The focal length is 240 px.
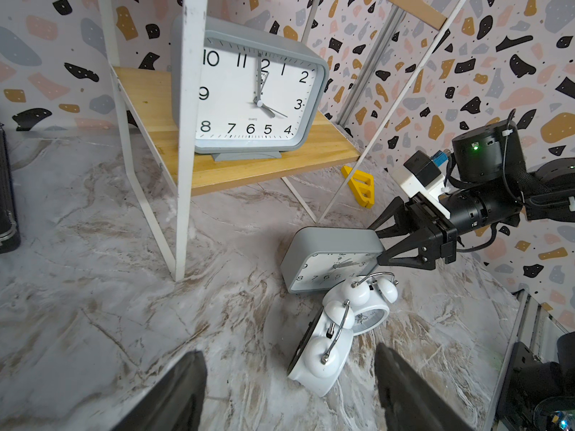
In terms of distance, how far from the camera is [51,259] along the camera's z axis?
0.942 ft

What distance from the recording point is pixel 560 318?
0.581 m

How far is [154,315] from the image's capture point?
0.288 metres

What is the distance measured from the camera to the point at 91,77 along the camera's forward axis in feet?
1.342

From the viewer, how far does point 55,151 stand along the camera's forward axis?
382 millimetres

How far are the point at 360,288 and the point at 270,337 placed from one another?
134 mm

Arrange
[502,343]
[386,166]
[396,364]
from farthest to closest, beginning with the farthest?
1. [386,166]
2. [502,343]
3. [396,364]

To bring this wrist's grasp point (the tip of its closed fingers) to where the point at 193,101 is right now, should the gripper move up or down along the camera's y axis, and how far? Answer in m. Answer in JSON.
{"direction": "up", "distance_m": 0.122}

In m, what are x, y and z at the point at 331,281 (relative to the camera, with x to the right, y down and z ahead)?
(0.070, 0.098, 0.376)

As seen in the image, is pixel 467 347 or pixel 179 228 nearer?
pixel 179 228

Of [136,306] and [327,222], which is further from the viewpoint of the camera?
[327,222]

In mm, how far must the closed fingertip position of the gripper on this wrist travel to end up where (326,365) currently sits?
162

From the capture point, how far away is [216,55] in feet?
0.623

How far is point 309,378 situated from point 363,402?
12.2 centimetres

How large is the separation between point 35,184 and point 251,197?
11.97 inches

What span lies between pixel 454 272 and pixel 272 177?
0.528m

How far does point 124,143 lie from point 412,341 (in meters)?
0.540

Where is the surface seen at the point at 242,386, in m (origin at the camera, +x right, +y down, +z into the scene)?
(-0.051, 0.185, 0.274)

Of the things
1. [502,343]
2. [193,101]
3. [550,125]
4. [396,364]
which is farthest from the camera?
[550,125]

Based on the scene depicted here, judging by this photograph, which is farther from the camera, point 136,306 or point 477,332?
point 477,332

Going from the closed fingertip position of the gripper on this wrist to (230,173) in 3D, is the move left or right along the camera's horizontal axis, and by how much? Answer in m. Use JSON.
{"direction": "left", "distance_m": 0.059}

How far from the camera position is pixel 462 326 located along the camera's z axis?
46.0cm

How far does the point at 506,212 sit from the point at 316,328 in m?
0.292

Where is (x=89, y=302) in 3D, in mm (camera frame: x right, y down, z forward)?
(-223, 92, 273)

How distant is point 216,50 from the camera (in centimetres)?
18.7

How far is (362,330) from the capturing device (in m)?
0.338

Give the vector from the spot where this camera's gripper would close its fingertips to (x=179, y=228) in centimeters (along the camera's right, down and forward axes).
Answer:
(-10.8, -4.1, 14.8)
